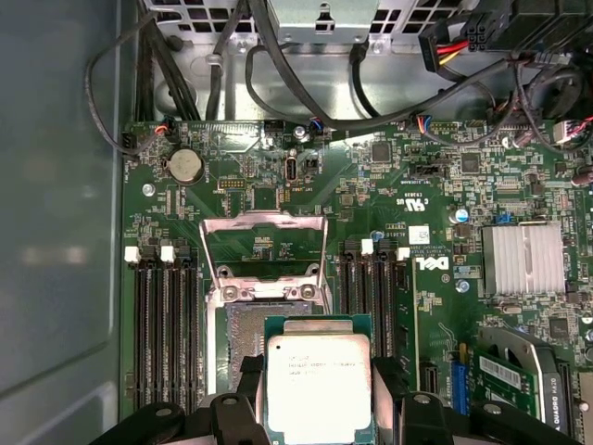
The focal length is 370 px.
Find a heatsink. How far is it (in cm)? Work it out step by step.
Location: (523, 259)
Edges: (484, 260), (563, 256)
Size in the image = sqrt((563 - 484)^2 + (260 - 256)^2) = 79 px
Physical size ≈ 4.5 cm
Depth = focal length * physical size / size in the image = 370 * 4.5 / 79 = 21.1 cm
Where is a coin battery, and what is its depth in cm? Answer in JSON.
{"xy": [183, 165], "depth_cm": 22.5}
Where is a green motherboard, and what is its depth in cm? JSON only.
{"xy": [371, 199], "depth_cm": 23.2}
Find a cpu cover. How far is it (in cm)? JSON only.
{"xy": [263, 219], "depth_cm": 22.5}
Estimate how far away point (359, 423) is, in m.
0.137
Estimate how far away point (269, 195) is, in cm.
23.0
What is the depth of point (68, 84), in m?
0.175
